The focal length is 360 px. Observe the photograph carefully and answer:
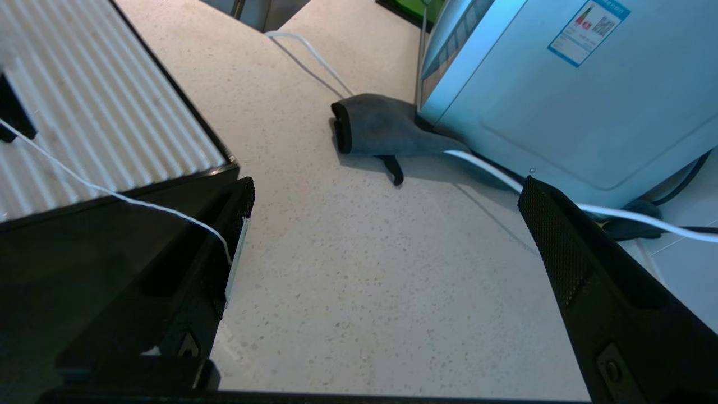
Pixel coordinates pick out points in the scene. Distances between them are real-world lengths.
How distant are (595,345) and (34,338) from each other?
0.634 ft

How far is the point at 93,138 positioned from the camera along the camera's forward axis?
0.409ft

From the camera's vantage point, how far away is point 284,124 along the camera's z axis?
40.6 cm

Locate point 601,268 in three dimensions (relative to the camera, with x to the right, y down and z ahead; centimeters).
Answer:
(5.9, 1.7, 8.8)

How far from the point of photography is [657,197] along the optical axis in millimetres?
556

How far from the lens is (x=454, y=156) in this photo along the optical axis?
1.705ft

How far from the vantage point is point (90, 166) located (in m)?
0.12

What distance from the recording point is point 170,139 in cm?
13.9

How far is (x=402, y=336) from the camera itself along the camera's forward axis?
305mm

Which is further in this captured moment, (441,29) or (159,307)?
(441,29)

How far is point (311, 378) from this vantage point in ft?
0.83

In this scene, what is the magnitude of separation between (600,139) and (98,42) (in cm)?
58.3

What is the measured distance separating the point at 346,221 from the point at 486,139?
28.6 cm

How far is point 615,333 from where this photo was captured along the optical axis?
0.08m

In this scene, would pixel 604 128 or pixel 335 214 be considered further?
pixel 604 128

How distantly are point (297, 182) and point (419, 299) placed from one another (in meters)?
0.16

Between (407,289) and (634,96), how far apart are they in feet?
1.33

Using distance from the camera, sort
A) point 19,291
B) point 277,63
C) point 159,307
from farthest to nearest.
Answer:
point 277,63 → point 19,291 → point 159,307

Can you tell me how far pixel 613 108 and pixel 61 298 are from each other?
23.43 inches

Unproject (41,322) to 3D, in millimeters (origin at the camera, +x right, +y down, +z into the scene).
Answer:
(-122, 47, 137)

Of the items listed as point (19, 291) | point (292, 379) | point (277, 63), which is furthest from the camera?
point (277, 63)

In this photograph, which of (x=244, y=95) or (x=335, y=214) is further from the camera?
(x=244, y=95)

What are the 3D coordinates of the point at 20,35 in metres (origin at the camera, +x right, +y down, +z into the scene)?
(-0.131, -0.063, 0.139)
